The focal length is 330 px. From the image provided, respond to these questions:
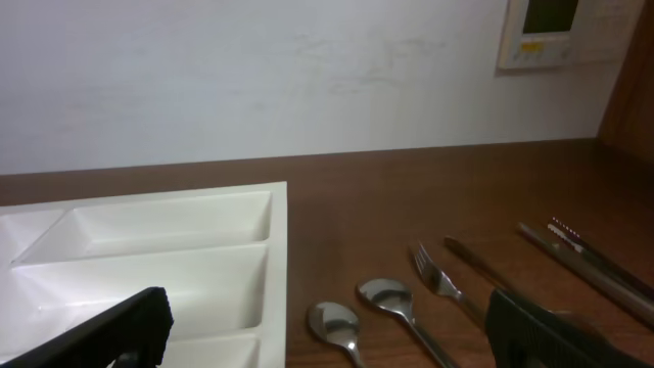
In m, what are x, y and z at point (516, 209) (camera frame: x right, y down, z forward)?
(0.256, 0.035, 0.438)

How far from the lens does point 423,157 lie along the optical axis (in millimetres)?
590

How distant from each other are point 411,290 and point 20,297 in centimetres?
37.1

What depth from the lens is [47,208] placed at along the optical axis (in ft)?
1.307

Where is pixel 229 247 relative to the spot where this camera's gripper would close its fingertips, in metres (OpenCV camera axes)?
(-0.091, 0.028, 0.224)

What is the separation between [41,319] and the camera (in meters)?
0.313

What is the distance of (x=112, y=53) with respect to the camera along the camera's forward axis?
1.720 feet

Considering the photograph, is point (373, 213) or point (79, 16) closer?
point (373, 213)

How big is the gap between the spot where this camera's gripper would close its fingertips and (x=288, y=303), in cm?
23.9

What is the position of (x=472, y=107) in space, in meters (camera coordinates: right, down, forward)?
(0.267, -0.135, 0.594)

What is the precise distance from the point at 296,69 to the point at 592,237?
46.8cm

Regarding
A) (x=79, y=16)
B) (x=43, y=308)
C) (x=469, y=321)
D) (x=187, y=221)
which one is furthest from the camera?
(x=79, y=16)

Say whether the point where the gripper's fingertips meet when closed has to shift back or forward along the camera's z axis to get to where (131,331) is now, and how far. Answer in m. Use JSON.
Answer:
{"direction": "back", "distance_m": 0.017}

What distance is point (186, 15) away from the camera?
0.504m

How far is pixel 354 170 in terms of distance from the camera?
22.08 inches

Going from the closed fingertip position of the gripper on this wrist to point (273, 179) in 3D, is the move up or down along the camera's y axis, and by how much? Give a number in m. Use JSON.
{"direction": "up", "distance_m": 0.040}

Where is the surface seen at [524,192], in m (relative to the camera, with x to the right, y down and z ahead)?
(0.288, 0.014, 0.474)

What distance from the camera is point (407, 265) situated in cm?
35.6

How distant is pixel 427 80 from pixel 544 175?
0.240 meters

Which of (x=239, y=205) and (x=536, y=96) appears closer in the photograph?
(x=239, y=205)

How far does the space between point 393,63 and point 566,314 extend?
421 millimetres

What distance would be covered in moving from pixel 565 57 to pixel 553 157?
0.551ft

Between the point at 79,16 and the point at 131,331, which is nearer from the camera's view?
the point at 131,331

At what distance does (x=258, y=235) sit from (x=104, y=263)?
16.1cm

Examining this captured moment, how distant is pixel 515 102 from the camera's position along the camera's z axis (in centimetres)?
59.3

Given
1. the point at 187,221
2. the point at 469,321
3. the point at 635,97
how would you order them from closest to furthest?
the point at 469,321 → the point at 187,221 → the point at 635,97

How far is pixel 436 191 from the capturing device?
48.7 cm
